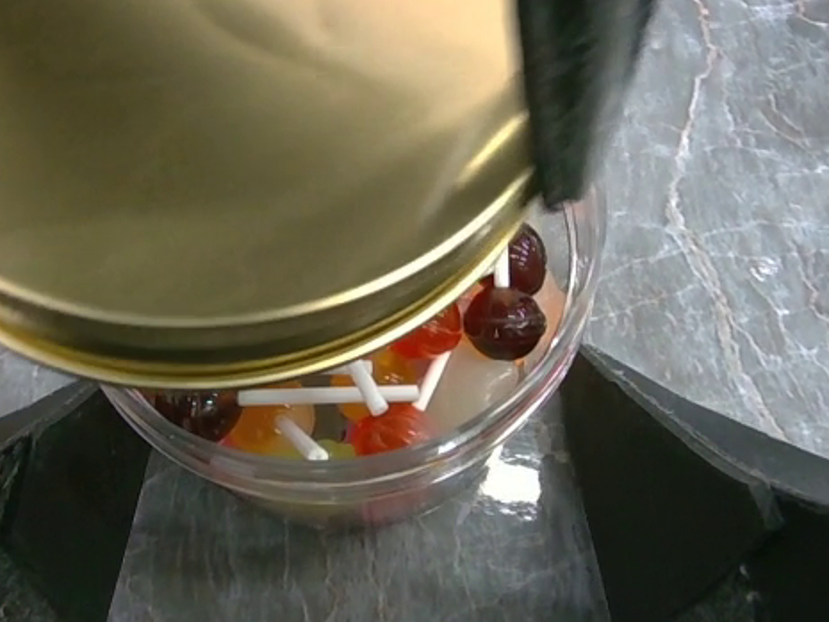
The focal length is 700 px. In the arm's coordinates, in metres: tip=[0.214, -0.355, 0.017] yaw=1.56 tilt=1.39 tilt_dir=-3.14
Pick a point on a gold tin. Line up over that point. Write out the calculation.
Gold tin: at (189, 109)
Where the gripper would land: (361, 364)
Error right in the image ~ -0.012 m
Error up in the image ~ -0.004 m
Image right, in the arm's axes = (cos(yaw), sin(yaw)) = (cos(1.56), sin(1.56)) = (0.011, 1.000)
Image up, in the arm's axes = (-sin(yaw), cos(yaw)) = (-1.000, 0.011)
Move = error right * image right + error up * image up = -0.012 * (0.011, 1.000) + (-0.004) * (-1.000, 0.011) = (0.004, -0.012) m
Target = tip + move = (0.214, -0.355) + (0.004, -0.012) = (0.218, -0.367) m
Length of the move = sqrt(0.004**2 + (-0.012)**2) = 0.013 m
Lined up to begin with (within 0.02 m)? 0.013 < 0.02, so yes
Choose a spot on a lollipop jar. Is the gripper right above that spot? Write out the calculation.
Lollipop jar: at (384, 471)
Where the gripper would land: (361, 364)
Error right in the image ~ 0.005 m
Error up in the image ~ -0.031 m
Image right, in the arm's axes = (cos(yaw), sin(yaw)) = (cos(1.56), sin(1.56)) = (0.011, 1.000)
Image up, in the arm's axes = (-sin(yaw), cos(yaw)) = (-1.000, 0.011)
Move = error right * image right + error up * image up = 0.005 * (0.011, 1.000) + (-0.031) * (-1.000, 0.011) = (0.031, 0.005) m
Target = tip + move = (0.214, -0.355) + (0.031, 0.005) = (0.245, -0.350) m
Length of the move = sqrt(0.031**2 + 0.005**2) = 0.031 m
Lined up (within 0.02 m)? 0.031 >= 0.02, so no
